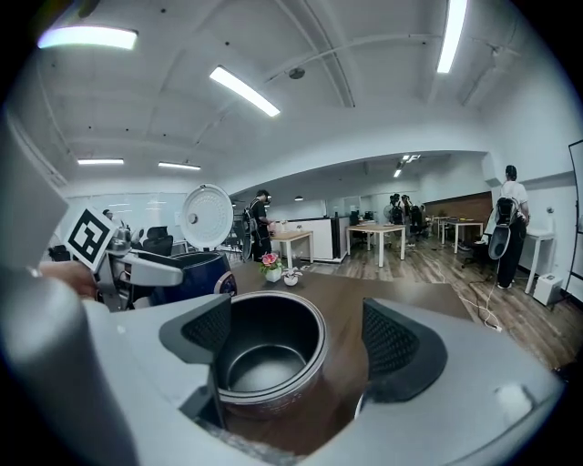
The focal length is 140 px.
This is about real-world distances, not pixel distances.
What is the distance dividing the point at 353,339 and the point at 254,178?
4222 millimetres

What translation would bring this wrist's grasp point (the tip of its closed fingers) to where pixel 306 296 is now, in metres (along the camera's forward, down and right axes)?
(0.396, 0.201, 0.055)

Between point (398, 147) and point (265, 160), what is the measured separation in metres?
3.17

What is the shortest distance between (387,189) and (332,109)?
3.43 metres

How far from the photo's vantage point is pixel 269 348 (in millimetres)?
271

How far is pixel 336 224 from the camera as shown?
283.9 cm

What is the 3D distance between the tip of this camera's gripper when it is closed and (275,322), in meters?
0.24

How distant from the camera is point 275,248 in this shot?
351.1 centimetres

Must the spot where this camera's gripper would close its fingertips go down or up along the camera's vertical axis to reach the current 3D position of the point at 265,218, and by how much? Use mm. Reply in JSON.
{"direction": "up", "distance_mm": 245}

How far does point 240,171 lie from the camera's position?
4137mm

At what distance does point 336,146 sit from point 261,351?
3.23 meters

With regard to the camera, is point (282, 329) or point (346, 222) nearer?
point (282, 329)

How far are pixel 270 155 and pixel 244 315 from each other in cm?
390.8

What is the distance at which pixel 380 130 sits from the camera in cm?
205.3

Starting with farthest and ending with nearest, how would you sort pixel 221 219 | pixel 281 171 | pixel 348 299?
1. pixel 281 171
2. pixel 221 219
3. pixel 348 299

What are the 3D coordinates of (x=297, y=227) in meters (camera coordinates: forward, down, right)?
(3.094, -0.080, 0.076)

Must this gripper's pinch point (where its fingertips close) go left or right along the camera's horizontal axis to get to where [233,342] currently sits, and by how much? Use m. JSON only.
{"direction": "left", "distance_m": 0.129}

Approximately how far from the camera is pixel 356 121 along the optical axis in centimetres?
224.0

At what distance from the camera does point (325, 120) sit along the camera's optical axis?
2545 millimetres

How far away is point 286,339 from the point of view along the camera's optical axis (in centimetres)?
27.1

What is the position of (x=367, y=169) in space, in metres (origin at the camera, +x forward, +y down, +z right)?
(4.535, -2.269, 2.733)

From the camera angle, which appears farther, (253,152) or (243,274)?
(253,152)

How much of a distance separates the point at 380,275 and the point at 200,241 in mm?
2462

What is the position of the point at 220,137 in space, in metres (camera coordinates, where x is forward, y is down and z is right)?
(3.324, -2.732, -2.151)

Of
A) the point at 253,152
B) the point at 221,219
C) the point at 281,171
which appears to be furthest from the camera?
the point at 253,152

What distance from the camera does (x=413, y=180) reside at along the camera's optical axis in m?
3.82

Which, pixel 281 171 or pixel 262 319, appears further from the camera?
pixel 281 171
